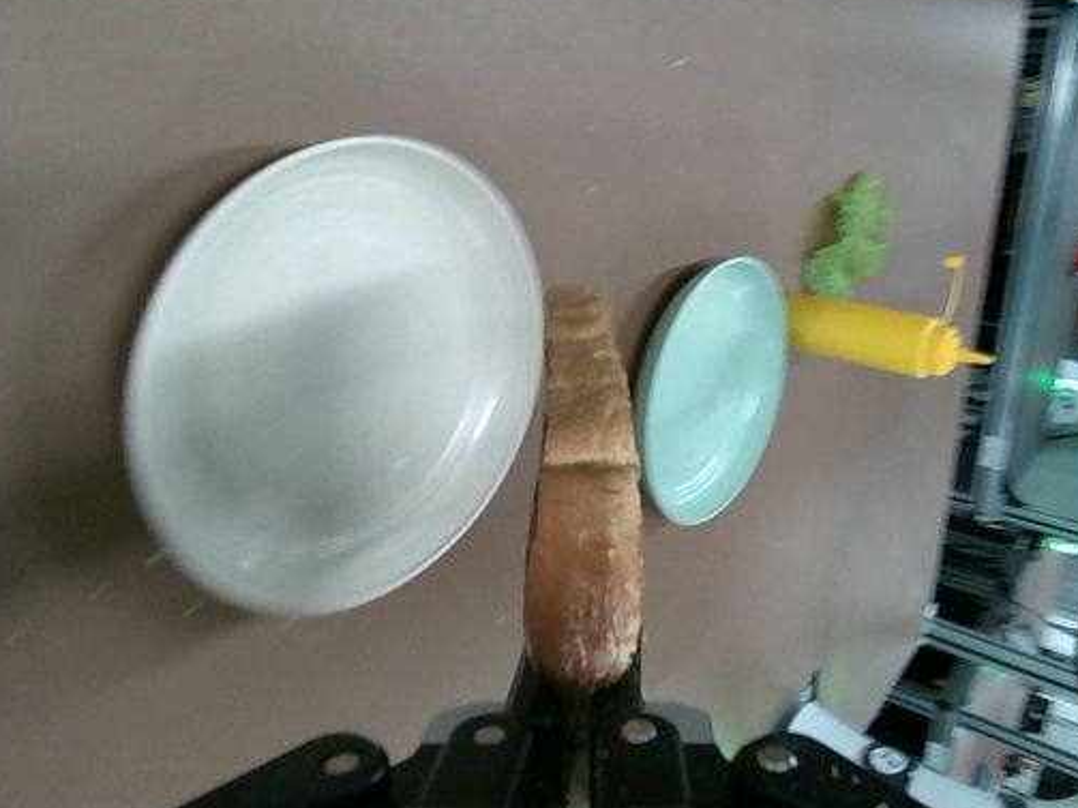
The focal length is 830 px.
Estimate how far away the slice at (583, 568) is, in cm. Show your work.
Physical size ≈ 3.7 cm
Edges: (579, 693), (588, 468)
Size in the image = √((588 − 579)² + (693 − 468)²) = 225 px
Distance from the camera = focal length × physical size ÷ size in the image = 830 × 3.7 ÷ 225 = 13.6 cm
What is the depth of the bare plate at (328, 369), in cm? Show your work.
Physical size ≈ 20.6 cm
Edges: (221, 599), (445, 151)
Size in the image = √((445 − 221)² + (599 − 151)²) = 501 px
Distance from the camera = focal length × physical size ÷ size in the image = 830 × 20.6 ÷ 501 = 34.1 cm
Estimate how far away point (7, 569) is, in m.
0.27
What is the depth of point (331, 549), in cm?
37.2
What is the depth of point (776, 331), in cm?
68.7
